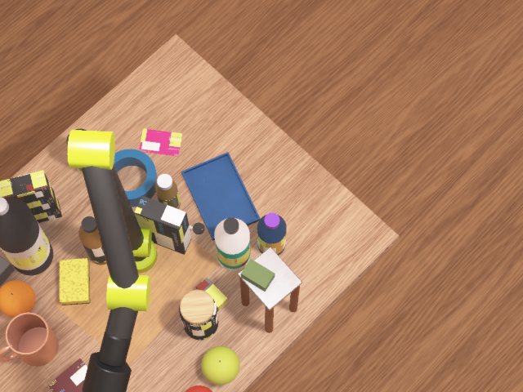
**Question:** Quick check: how far is the bottle at 167,191 from the card at 160,142?
**Answer:** 0.20 m.

**Question:** Depth reading at the mug at 29,340?
**Answer:** 2.24 m.

**Question:** Based on this photo, what's the distance between the spot at 90,255 and the mug at 29,340?
**Answer:** 0.21 m.

**Question:** Give the 3D distance separating the spot at 34,299 and the box at 33,194.
**Answer:** 0.22 m.

**Question:** Tell me how far into the scene the box at 33,194 sits, measured from the camera.
**Answer:** 2.18 m.

**Question:** Estimate the camera's range to the bottle at 167,191.
**Answer:** 2.23 m.

**Question:** Which is more close to camera, the spot at 216,69 or the spot at 42,220?
**Answer:** The spot at 42,220.

**Question:** Estimate the distance between the camera and the spot at 172,138.
**Answer:** 2.39 m.

